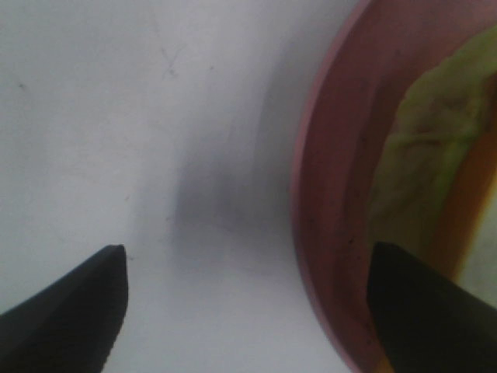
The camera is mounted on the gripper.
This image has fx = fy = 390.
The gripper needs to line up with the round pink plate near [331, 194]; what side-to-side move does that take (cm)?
Right: 3.6 cm.

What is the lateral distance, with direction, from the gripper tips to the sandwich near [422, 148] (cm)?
Right: 6.5 cm.

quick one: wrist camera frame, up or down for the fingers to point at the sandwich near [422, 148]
Up.

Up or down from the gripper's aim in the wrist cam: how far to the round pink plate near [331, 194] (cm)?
Up: 0.3 cm.

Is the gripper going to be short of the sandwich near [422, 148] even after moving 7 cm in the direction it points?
No.

